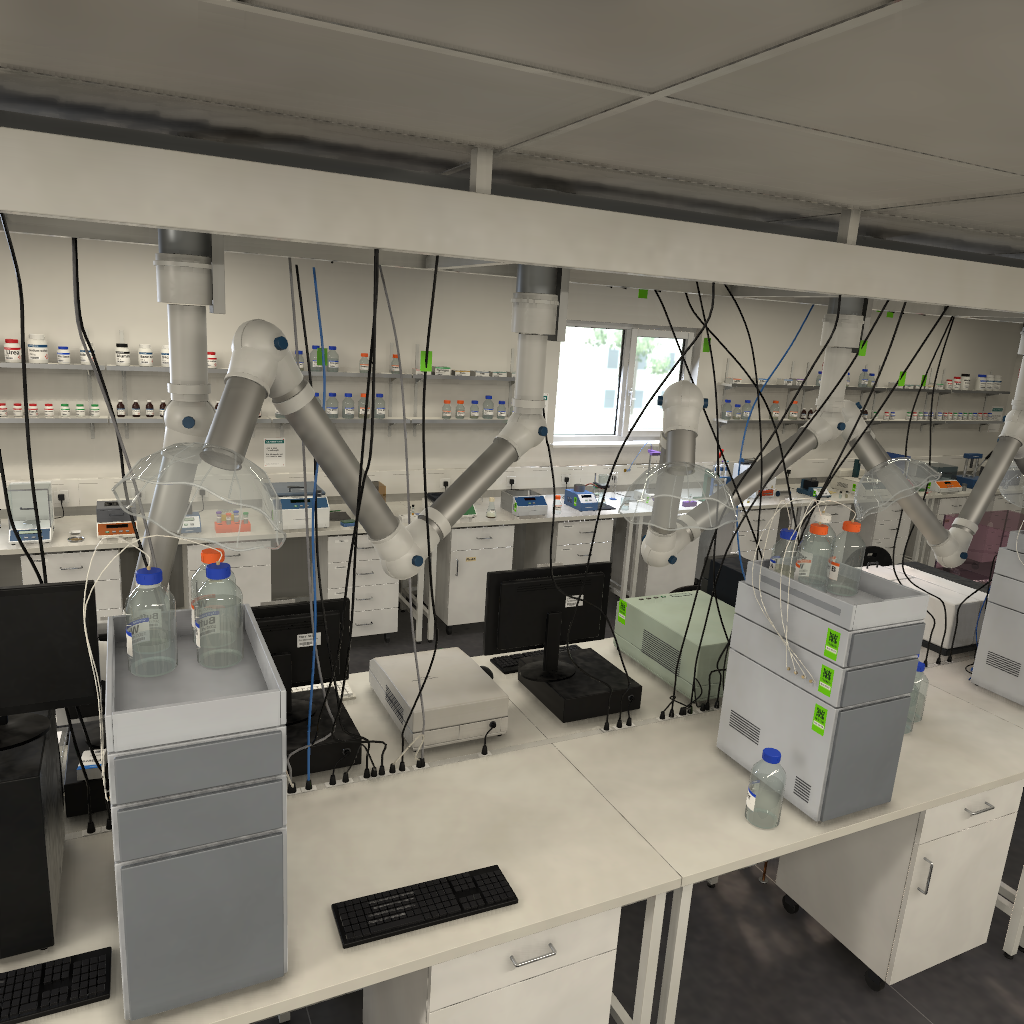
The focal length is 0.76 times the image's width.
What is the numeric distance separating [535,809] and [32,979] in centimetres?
129.2

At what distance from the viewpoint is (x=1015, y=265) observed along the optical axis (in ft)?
9.959

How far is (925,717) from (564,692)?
4.778 feet

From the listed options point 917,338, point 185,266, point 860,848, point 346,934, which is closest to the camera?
point 346,934

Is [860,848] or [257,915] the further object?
[860,848]

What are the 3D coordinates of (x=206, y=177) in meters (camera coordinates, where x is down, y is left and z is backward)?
(-0.673, 0.614, -1.592)

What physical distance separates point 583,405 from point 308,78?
7.483 m

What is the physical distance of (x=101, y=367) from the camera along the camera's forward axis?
16.115 ft

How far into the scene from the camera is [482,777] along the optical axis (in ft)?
8.262

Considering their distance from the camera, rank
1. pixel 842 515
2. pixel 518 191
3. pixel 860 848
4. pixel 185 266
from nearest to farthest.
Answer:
pixel 185 266 < pixel 518 191 < pixel 860 848 < pixel 842 515

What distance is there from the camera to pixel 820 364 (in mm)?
7775

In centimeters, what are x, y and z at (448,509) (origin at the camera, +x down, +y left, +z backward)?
(-0.7, 18.7, -232.8)

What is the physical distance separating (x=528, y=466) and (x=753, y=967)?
4.259m

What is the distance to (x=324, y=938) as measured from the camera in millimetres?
1835

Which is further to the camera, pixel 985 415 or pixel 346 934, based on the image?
pixel 985 415

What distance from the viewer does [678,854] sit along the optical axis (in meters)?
2.208

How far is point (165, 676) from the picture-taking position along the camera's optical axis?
67.93 inches

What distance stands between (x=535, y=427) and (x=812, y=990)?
230.4 centimetres

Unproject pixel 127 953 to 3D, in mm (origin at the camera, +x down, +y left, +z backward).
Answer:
(859, 748, -1540)

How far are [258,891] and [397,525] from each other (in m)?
0.959

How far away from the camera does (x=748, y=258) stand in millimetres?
2218

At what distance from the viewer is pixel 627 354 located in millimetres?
6885
